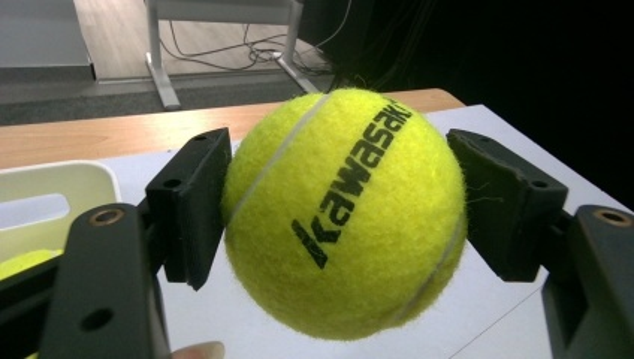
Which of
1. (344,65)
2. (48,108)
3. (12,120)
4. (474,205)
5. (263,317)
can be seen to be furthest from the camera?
(344,65)

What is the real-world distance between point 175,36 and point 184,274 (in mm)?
2410

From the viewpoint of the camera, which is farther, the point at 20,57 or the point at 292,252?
the point at 20,57

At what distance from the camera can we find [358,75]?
6.550ft

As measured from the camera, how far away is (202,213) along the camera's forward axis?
84 millimetres

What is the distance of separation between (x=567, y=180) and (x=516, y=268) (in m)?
0.565

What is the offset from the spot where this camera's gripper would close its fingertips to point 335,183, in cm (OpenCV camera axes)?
(0.0, 0.5, -3.3)

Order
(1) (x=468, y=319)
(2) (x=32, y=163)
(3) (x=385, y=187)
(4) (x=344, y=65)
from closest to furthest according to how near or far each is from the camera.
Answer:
(3) (x=385, y=187) → (1) (x=468, y=319) → (2) (x=32, y=163) → (4) (x=344, y=65)

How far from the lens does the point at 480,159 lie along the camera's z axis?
93 millimetres

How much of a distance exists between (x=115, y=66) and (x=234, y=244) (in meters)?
1.998

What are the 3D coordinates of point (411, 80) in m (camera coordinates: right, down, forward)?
(0.496, -0.521, 1.692)

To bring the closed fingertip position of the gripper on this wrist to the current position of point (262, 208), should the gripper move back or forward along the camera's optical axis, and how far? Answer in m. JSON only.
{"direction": "back", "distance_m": 0.027}

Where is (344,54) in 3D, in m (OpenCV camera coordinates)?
(0.174, -0.786, 2.034)

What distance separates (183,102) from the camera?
5.282ft

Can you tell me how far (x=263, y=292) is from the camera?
0.086 meters

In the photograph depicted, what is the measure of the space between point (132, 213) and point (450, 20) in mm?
1671

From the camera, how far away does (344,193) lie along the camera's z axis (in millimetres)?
75

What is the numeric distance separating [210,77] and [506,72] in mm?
1480

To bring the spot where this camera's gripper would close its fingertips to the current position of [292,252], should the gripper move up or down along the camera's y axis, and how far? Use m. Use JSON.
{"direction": "down", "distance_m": 0.022}

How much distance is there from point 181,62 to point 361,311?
210.3 cm

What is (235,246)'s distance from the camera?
8.8 cm

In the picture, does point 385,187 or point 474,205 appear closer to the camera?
point 385,187

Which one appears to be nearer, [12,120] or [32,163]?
[32,163]

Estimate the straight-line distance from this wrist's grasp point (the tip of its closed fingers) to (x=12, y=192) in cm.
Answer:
19.9

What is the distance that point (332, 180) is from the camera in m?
0.075

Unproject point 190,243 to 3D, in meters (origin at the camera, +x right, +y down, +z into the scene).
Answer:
(-0.031, 0.015, 0.079)

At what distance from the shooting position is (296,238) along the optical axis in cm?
7.7
